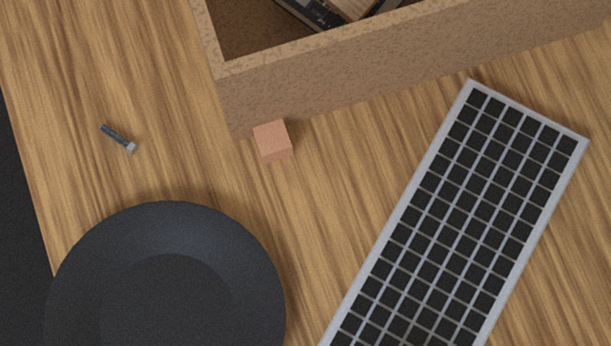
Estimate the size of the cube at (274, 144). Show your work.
Actual span ≈ 3.6 cm
Endpoints: (267, 122), (279, 159)
Apparent span = √((279 - 267)² + (159 - 122)²) = 39 px
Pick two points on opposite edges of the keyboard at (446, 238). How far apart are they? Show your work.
Actual span ≈ 12.9 cm
Endpoints: (394, 209), (518, 278)
Apparent span = √((518 - 394)² + (278 - 209)²) = 142 px
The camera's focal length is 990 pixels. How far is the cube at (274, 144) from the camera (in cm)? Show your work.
Distance = focal length · actual span / apparent span = 990 · 3.6 / 39 = 91.4 cm
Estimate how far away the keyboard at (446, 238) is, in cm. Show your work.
Distance = focal length · actual span / apparent span = 990 · 12.9 / 142 = 89.9 cm
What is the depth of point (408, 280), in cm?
90.2
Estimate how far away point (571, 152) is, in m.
0.931
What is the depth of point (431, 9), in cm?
80.6
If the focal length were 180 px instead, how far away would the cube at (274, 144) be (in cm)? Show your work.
Distance = focal length · actual span / apparent span = 180 · 3.6 / 39 = 16.6 cm
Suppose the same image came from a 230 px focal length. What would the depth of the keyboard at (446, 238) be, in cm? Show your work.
Distance = focal length · actual span / apparent span = 230 · 12.9 / 142 = 20.9 cm
